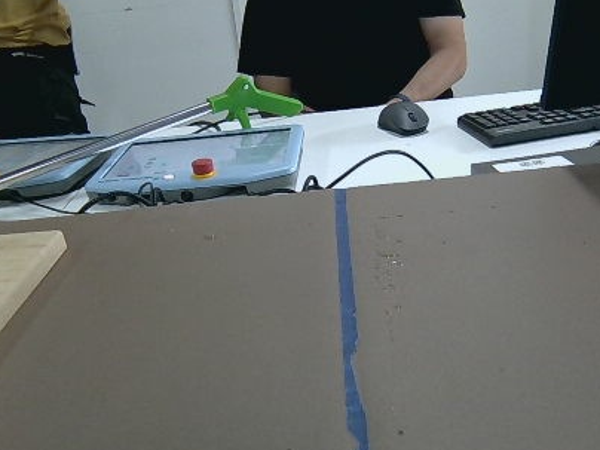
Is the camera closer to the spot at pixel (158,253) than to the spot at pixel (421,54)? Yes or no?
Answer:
yes
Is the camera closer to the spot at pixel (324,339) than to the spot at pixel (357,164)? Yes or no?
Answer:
yes
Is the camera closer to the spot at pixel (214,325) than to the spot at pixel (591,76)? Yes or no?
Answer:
yes
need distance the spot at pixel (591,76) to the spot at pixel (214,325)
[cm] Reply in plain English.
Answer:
Around 46.3 cm, point to point.
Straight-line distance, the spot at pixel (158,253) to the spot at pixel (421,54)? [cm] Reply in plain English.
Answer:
Best guess: 111.8 cm.
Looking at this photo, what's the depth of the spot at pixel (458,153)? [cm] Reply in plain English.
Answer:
Its depth is about 101.8 cm.
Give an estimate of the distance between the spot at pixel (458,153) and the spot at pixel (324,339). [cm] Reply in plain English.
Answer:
Around 66.5 cm.
